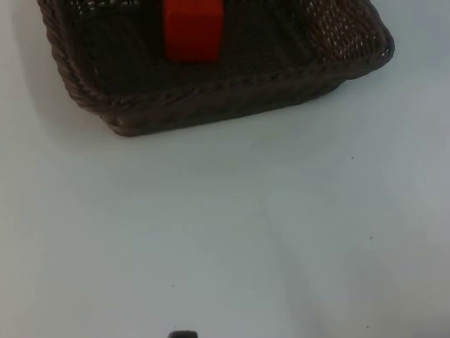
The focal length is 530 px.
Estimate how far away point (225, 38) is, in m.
0.539
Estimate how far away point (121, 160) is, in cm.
46.9
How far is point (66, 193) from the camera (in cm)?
44.6
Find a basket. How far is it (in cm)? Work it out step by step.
Pixel: (229, 92)
Opposite edges: (58, 68), (377, 68)
Size in the image = 377 - 58 = 319 px
Physical size ≈ 27.3 cm
Depth = focal length * physical size / size in the image = 530 * 27.3 / 319 = 45.4 cm
